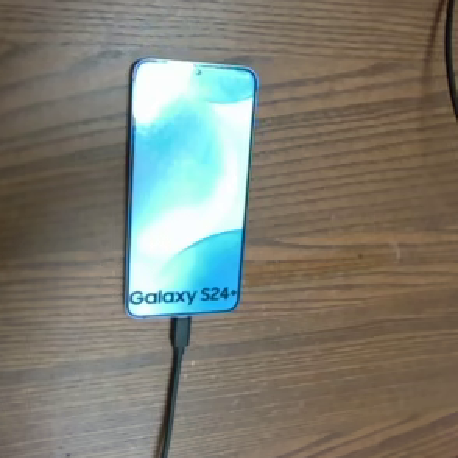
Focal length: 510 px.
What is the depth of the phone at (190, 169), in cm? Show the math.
Actual size ≈ 15.9 cm
Endpoints: (184, 316), (195, 62)
Size in pixels = √((195 − 184)² + (316 − 62)²) = 254 px
Depth = focal length × actual size ÷ size in pixels = 510 × 15.9 ÷ 254 = 31.9 cm
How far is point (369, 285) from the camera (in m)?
0.379
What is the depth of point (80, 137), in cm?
29.2
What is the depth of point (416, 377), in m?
0.415
